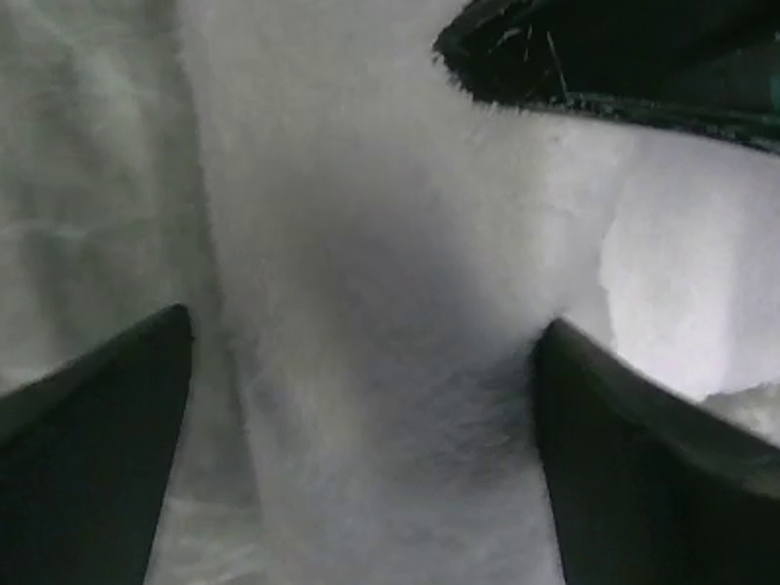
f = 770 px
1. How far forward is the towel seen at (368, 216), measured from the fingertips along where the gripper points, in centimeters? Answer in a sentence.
Ignoring sideways offset, the towel seen at (368, 216) is ahead of the fingertips along the gripper's pointing direction by 0.5 cm.
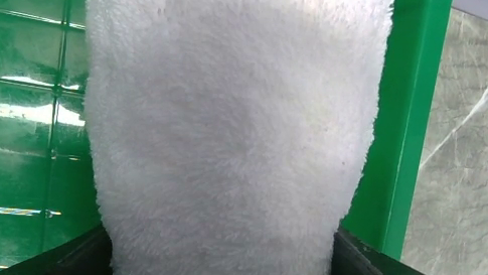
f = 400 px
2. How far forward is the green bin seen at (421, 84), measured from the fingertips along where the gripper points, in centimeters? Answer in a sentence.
Ignoring sideways offset, the green bin seen at (421, 84) is ahead of the fingertips along the gripper's pointing direction by 3.6 cm.
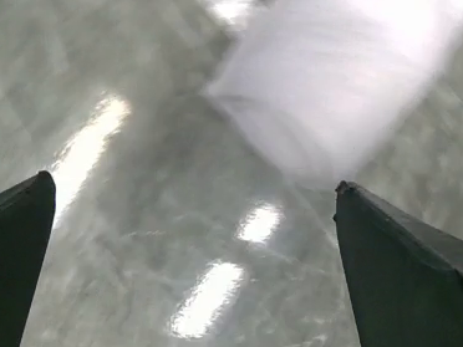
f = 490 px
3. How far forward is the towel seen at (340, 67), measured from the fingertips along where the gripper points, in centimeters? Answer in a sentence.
Ignoring sideways offset, the towel seen at (340, 67) is ahead of the fingertips along the gripper's pointing direction by 16.8 cm.
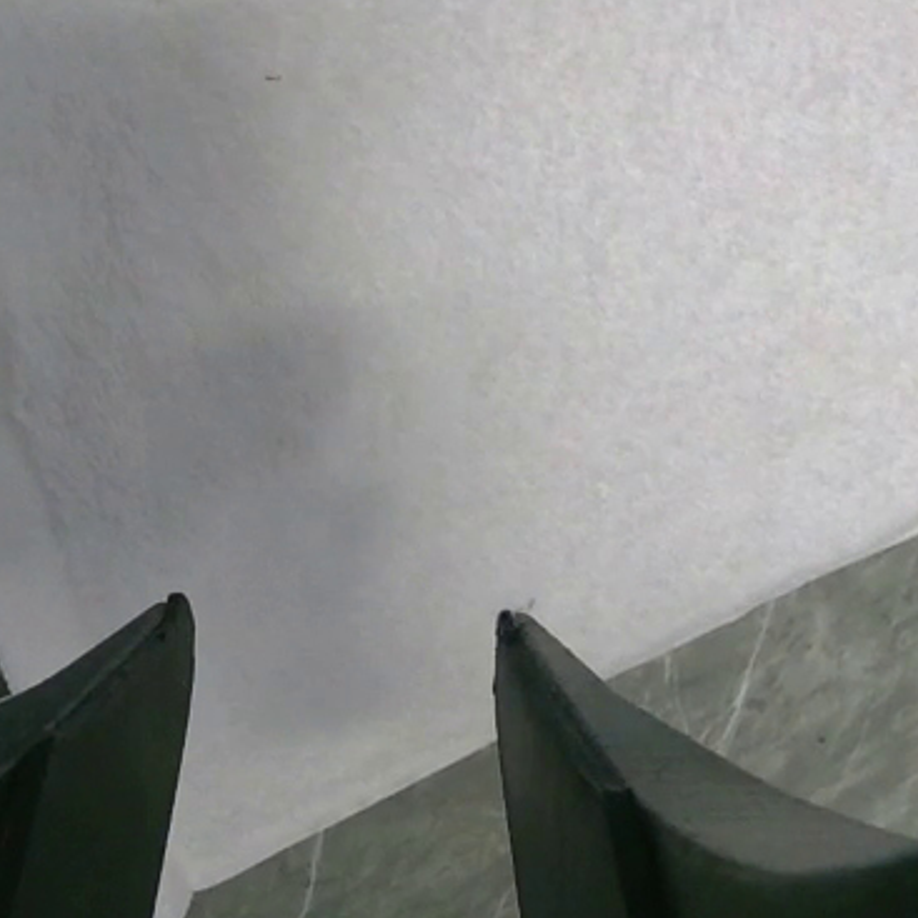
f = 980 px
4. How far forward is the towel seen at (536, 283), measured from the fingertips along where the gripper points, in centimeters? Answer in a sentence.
Ignoring sideways offset, the towel seen at (536, 283) is ahead of the fingertips along the gripper's pointing direction by 10.5 cm.
